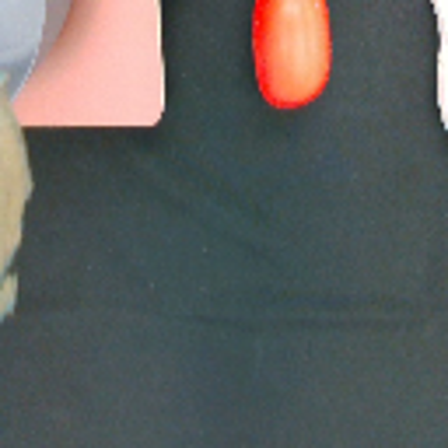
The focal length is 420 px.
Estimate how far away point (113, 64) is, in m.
0.272
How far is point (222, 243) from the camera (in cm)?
35.8
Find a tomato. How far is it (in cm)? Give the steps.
Location: (292, 50)
Edge pixels: (253, 54), (330, 54)
Apparent size = 330 - 253 = 77 px
Physical size ≈ 5.0 cm
Depth = focal length * physical size / apparent size = 420 * 5.0 / 77 = 27.3 cm
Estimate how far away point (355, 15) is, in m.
0.306
